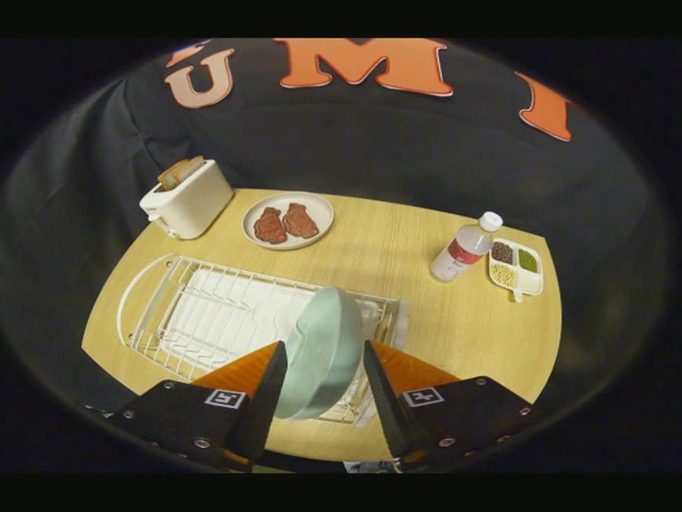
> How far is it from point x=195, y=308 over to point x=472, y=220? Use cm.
65.5cm
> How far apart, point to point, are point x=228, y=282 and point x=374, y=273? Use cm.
27.6cm
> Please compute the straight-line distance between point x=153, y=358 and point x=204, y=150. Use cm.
62.0cm
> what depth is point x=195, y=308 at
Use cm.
36.9cm
